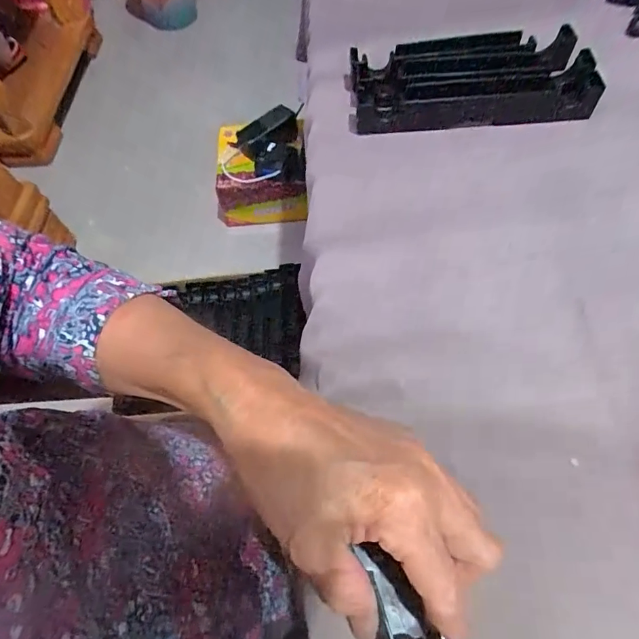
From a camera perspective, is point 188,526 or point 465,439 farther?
point 188,526

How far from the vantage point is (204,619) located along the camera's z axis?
26.5cm

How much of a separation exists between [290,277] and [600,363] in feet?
1.615

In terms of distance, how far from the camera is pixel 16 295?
0.876ft

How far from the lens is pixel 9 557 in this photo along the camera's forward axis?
0.182 metres

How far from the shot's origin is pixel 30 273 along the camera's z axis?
27.1 centimetres

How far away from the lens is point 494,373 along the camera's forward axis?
28.4cm

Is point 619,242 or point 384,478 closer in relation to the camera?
point 384,478

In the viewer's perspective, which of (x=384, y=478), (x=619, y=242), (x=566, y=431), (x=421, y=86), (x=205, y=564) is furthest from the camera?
(x=421, y=86)

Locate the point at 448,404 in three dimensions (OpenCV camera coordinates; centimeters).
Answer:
(7.9, 5.2, 27.5)

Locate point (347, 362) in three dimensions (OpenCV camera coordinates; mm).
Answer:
(18, 28, 291)

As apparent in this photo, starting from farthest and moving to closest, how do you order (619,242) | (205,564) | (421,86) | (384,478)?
1. (421,86)
2. (619,242)
3. (205,564)
4. (384,478)

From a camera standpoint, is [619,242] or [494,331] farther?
[619,242]

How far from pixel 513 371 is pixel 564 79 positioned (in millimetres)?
276

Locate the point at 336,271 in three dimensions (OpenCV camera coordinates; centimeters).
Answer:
(1.2, -3.4, 32.2)

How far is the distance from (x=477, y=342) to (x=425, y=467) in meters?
0.130

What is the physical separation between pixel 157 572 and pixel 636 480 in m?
0.269

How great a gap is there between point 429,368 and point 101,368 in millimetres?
196

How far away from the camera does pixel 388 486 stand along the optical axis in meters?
0.177

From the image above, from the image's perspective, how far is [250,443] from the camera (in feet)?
0.630

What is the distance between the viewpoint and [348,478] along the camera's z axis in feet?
0.592

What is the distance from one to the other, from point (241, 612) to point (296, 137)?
0.874 meters

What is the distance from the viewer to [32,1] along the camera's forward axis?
1255 mm
